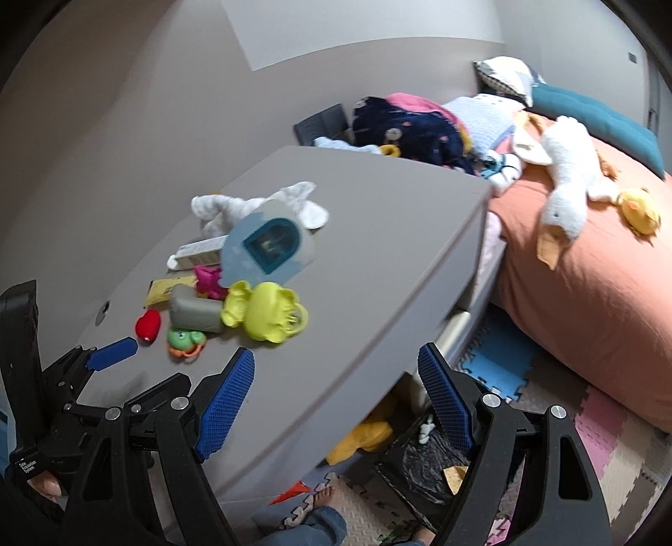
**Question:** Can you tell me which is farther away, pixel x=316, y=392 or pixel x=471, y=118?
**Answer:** Pixel x=471, y=118.

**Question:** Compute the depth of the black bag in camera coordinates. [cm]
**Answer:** About 63.8 cm.

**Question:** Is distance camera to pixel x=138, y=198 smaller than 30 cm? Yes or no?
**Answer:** No.

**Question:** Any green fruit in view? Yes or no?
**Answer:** No.

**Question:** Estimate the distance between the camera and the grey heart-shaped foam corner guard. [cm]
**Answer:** I'd need a view that shows the grey heart-shaped foam corner guard, and this one doesn't.

